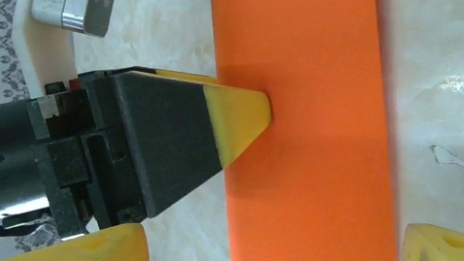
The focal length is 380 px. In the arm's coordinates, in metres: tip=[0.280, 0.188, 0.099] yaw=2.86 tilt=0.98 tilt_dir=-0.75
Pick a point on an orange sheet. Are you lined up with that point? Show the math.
Orange sheet: at (310, 204)
Where the gripper would land if lowered vertically: (457, 180)
Gap right in the picture ≈ -0.061 m
Gap up in the picture ≈ -0.021 m
Picture right, in the arm's axes = (cos(yaw), sin(yaw)) = (cos(2.86), sin(2.86)) = (-0.961, 0.278)
Picture up, in the arm's axes = (-sin(yaw), cos(yaw)) = (-0.278, -0.961)
Move = gap right · picture right + gap up · picture up = -0.061 · (-0.961, 0.278) + (-0.021) · (-0.278, -0.961) = (0.064, 0.003) m
Target = tip + move = (0.280, 0.188) + (0.064, 0.003) = (0.344, 0.191) m
Length of the move = √(0.064² + 0.003²) = 0.064 m
Lined up (within 0.02 m)? 0.064 ≥ 0.02, so no
